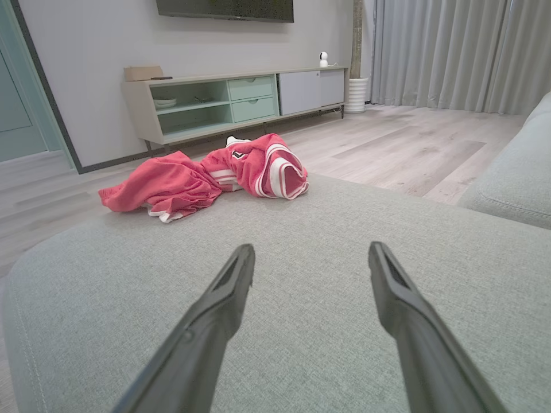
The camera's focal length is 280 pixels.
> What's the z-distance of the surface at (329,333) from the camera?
roughly 7.8 in
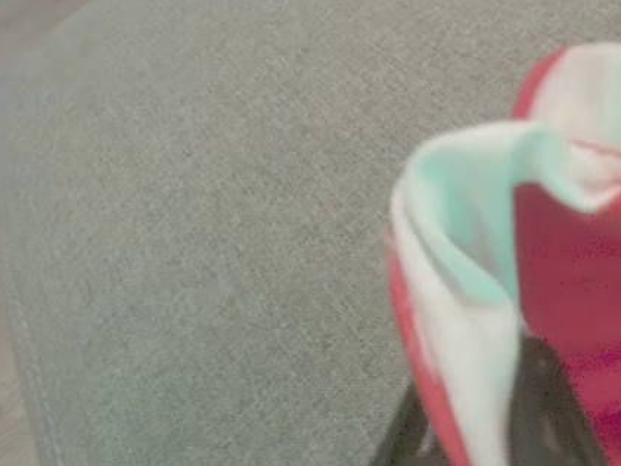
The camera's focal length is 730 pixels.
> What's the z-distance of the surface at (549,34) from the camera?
roughly 8.4 in
